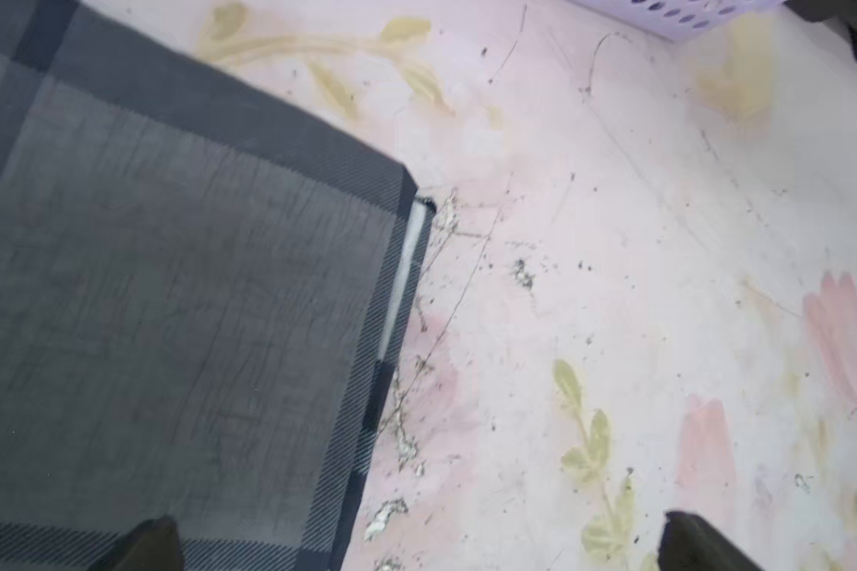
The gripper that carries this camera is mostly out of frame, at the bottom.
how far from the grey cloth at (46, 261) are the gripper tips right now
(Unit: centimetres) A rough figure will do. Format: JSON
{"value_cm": 12}

